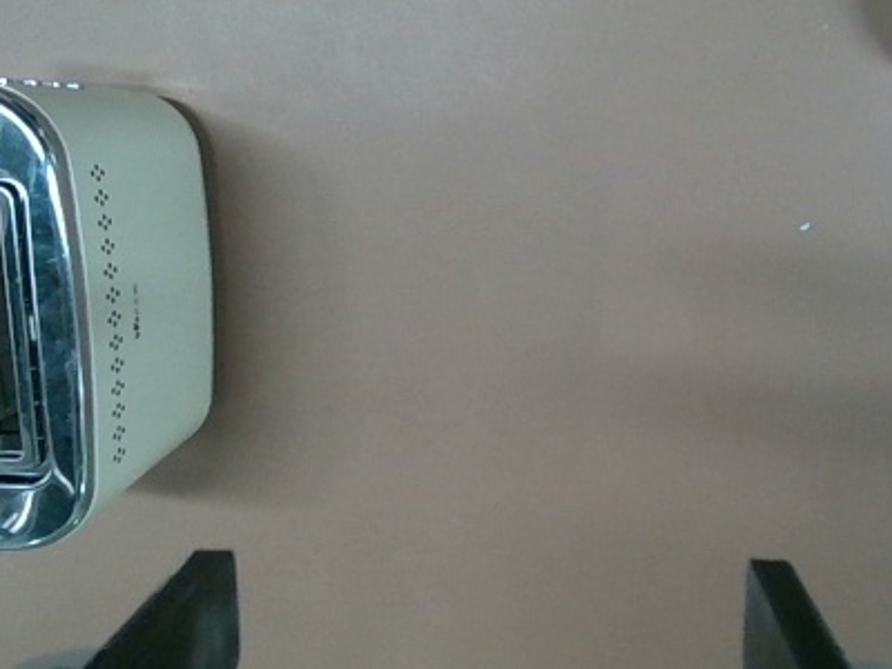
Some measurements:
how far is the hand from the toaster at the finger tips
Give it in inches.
15.0

